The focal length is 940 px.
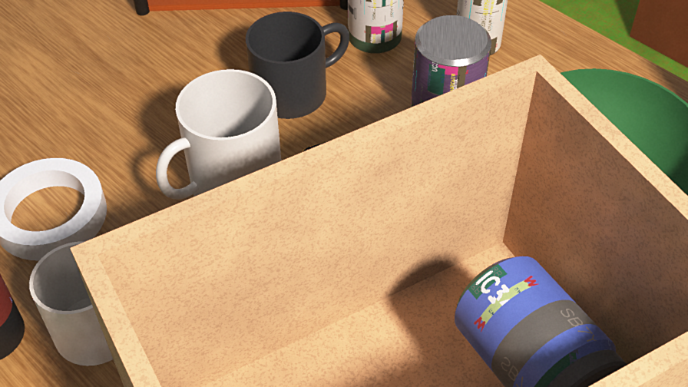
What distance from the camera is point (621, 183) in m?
0.68

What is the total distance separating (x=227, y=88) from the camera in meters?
0.90

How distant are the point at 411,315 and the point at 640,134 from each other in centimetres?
31.5

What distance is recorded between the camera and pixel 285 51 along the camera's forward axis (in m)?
1.03

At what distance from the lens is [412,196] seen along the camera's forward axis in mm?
752

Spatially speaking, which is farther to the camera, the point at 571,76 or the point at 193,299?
the point at 571,76

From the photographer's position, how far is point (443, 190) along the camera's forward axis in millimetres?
769

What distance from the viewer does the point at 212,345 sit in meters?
0.76

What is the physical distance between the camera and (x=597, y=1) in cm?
224.2

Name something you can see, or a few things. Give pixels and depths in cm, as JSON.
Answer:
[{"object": "mug", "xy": [223, 117], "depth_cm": 92.9}]

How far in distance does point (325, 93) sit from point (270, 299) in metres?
0.33

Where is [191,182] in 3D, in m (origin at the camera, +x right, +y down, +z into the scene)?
(-0.148, -0.011, 0.911)

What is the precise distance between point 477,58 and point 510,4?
0.25m

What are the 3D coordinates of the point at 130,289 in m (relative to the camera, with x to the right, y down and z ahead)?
(-0.148, 0.067, 0.653)

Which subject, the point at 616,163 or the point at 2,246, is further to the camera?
the point at 2,246

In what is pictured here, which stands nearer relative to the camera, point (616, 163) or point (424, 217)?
point (616, 163)

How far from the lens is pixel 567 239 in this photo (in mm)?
775

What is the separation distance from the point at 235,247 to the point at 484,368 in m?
0.26
